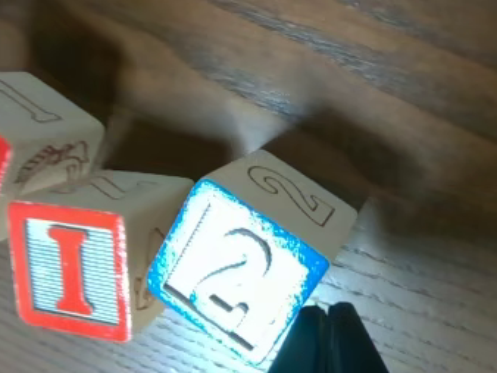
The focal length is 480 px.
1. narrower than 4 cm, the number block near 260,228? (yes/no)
Yes.
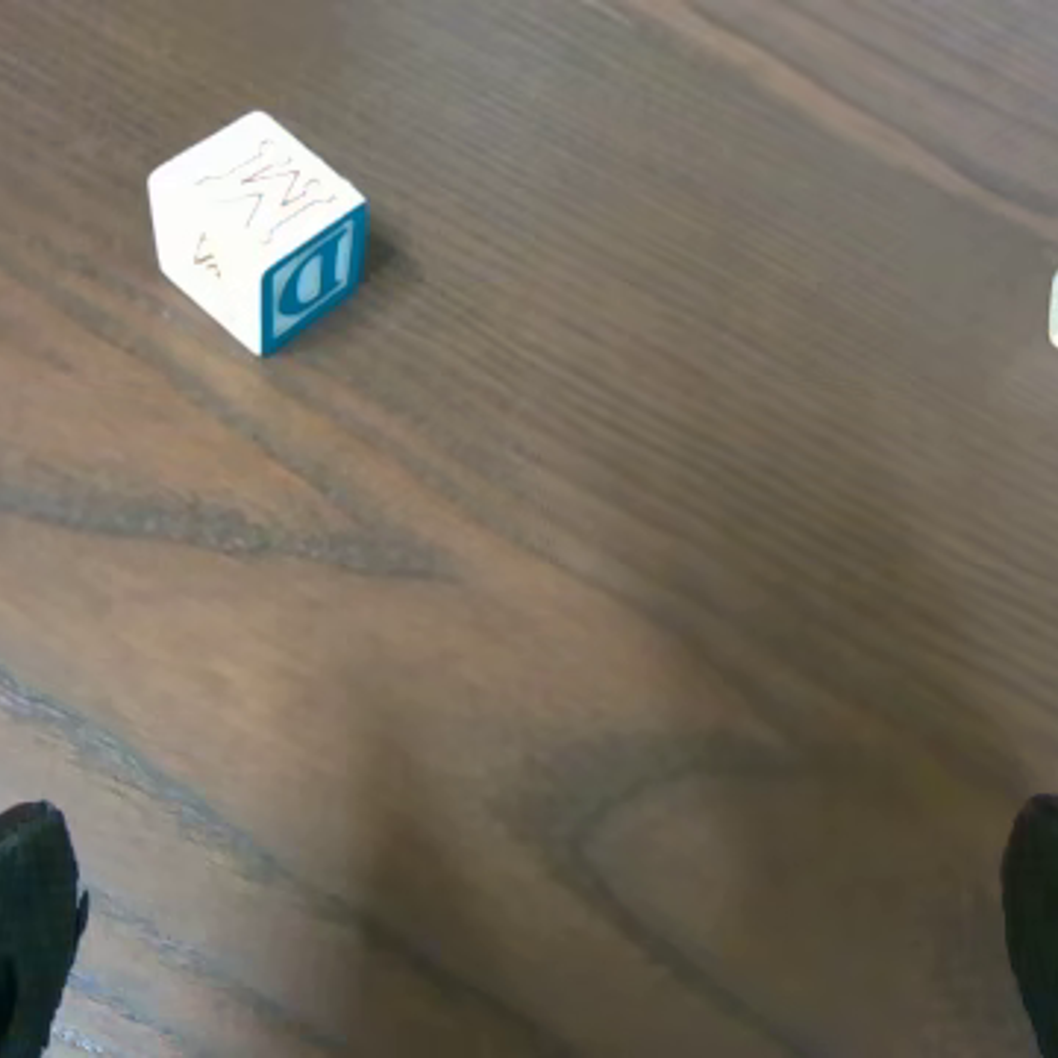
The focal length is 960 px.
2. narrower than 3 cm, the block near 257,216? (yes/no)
No.
